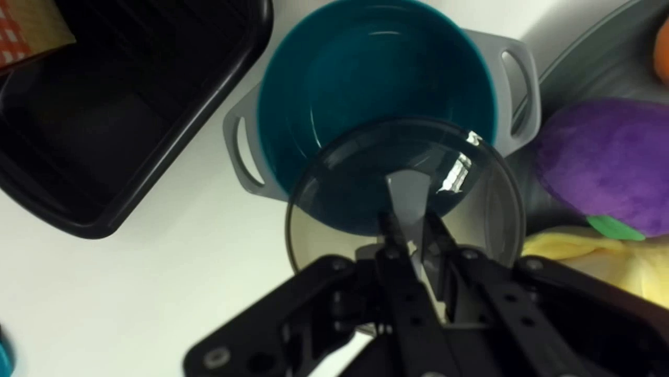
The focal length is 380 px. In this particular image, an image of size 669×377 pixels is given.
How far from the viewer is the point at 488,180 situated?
0.171 metres

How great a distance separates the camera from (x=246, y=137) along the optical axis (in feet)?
0.641

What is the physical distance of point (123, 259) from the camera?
1.064 feet

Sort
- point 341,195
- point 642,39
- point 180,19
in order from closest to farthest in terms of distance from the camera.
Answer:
point 341,195
point 642,39
point 180,19

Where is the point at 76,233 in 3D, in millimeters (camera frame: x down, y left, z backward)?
(33, 196, -290)

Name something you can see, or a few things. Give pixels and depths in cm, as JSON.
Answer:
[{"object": "black tray", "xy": [131, 105], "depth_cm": 27.6}, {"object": "blue pot", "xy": [366, 68], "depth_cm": 22.8}, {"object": "lid", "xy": [334, 178], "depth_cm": 17.9}]

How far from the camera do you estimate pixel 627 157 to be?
0.178 metres

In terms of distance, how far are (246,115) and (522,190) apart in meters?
0.186

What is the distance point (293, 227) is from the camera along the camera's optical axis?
7.32 inches

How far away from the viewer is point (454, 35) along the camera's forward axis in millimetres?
166

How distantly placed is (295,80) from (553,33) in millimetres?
155

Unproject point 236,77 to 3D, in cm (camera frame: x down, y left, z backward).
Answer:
(-6.9, 6.1, -23.6)

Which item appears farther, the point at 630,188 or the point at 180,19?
the point at 180,19

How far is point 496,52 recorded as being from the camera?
6.29 inches

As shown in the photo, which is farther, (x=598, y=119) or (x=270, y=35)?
(x=270, y=35)

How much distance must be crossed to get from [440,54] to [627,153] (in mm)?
101

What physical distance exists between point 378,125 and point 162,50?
17.6 cm

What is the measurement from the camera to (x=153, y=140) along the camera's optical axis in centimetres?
28.2
